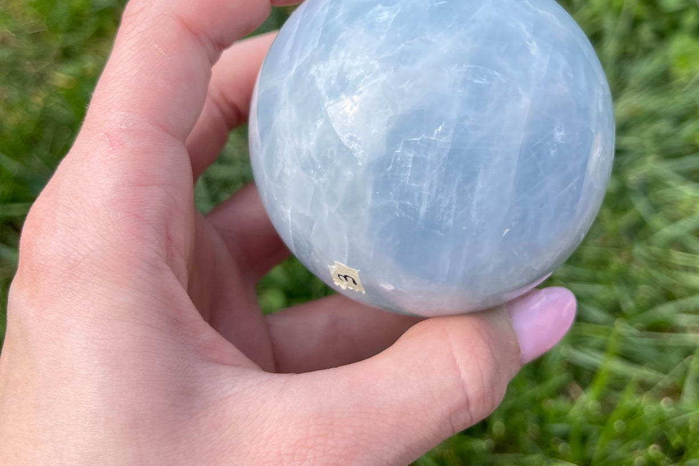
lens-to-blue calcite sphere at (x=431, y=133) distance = 201 millimetres.
